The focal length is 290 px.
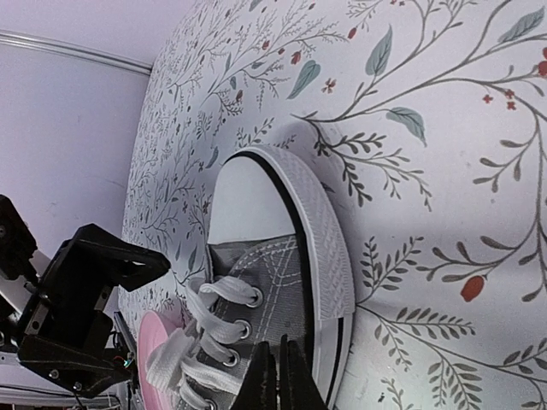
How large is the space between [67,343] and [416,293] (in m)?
0.230

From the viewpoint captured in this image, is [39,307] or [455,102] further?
[39,307]

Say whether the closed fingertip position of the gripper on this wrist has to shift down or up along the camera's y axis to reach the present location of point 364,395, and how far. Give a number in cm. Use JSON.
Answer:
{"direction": "down", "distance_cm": 4.1}

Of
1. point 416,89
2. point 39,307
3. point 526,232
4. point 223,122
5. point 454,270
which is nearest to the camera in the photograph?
point 526,232

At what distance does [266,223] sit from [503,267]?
101 millimetres

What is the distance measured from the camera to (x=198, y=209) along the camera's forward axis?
0.289 metres

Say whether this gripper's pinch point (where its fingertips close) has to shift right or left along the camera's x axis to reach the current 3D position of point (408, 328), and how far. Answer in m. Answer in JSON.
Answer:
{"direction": "right", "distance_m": 0.055}

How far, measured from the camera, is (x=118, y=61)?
71.0 centimetres

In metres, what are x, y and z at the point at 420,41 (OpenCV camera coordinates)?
(0.072, -0.080, 0.116)

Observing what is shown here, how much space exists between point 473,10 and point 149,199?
0.494m

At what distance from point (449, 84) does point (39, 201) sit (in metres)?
0.866

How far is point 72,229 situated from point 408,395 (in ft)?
2.728

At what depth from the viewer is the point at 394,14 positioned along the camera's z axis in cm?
12.9

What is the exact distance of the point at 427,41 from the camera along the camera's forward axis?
113 millimetres

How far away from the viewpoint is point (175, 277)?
0.325m

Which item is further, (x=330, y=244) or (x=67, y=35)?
(x=67, y=35)

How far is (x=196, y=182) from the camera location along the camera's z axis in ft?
1.006

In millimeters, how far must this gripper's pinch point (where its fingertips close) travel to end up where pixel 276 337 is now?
25

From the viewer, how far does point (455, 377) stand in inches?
3.34

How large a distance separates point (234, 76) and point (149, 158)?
321 mm

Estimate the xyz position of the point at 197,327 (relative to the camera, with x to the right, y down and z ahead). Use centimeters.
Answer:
(-3.8, 6.1, 13.1)

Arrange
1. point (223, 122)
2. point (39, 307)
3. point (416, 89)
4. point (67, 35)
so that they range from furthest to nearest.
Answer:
point (67, 35)
point (223, 122)
point (39, 307)
point (416, 89)

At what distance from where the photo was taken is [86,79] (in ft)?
2.210

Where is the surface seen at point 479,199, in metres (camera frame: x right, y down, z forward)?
(0.077, -0.001, 0.092)

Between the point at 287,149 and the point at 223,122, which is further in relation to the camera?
the point at 223,122

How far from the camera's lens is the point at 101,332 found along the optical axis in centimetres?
18.4

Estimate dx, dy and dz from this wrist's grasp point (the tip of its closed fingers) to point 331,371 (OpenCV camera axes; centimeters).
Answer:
(2.5, 2.6, 2.5)
